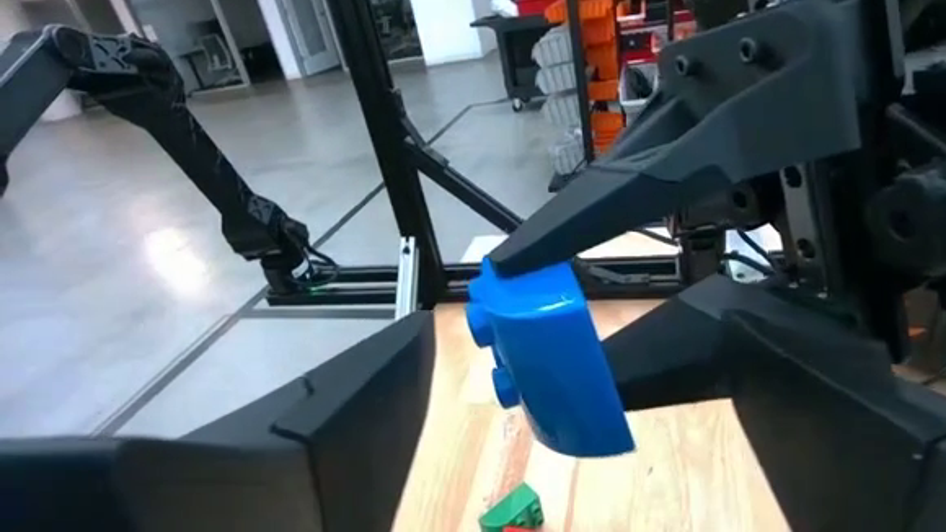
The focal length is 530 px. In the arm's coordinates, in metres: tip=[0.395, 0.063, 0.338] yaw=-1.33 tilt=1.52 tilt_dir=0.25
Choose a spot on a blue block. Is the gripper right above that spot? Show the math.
Blue block: pixel (530, 322)
Spot straight below the gripper: (574, 330)
Offset right in the image ≈ -0.008 m
Offset up in the image ≈ -0.015 m
Image right, in the arm's axes = (cos(yaw), sin(yaw)) = (cos(-1.33), sin(-1.33)) = (0.238, -0.971)
Image up, in the arm's axes = (-sin(yaw), cos(yaw)) = (0.971, 0.238)
Move = offset right * image right + offset up * image up = -0.008 * (0.238, -0.971) + (-0.015) * (0.971, 0.238) = (-0.016, 0.004) m
Goal = tip + move = (0.395, 0.063) + (-0.016, 0.004) = (0.379, 0.067) m
Length of the move = sqrt((-0.016)^2 + 0.004^2) = 0.016 m
Lined up (within 0.02 m)? 0.016 < 0.02, so yes
